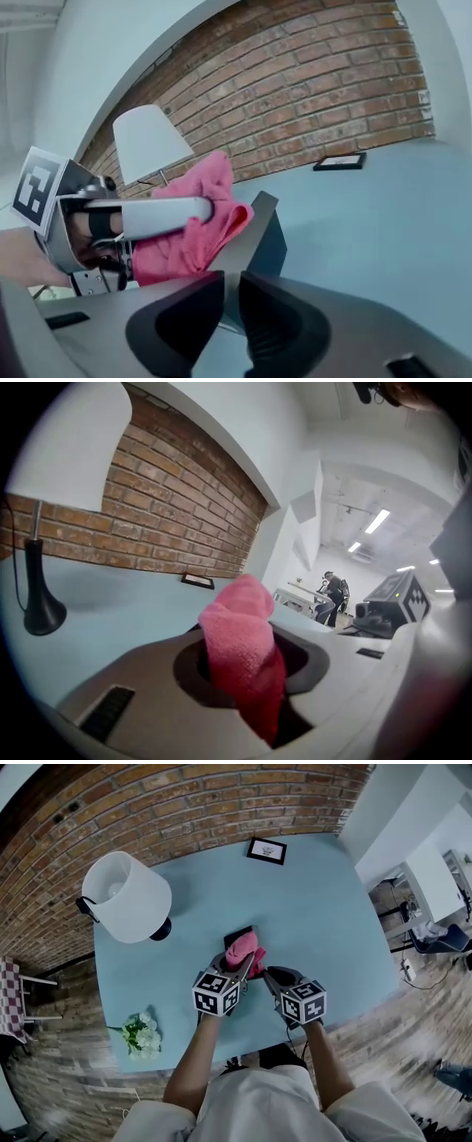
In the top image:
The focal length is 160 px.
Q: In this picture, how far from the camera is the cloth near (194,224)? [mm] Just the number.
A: 126
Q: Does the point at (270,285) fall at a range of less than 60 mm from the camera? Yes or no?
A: No
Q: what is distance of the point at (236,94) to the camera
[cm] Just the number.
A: 53
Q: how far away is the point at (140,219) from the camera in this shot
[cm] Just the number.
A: 10
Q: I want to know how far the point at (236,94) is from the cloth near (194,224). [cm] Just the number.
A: 56
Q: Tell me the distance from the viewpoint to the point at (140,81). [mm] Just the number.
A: 622
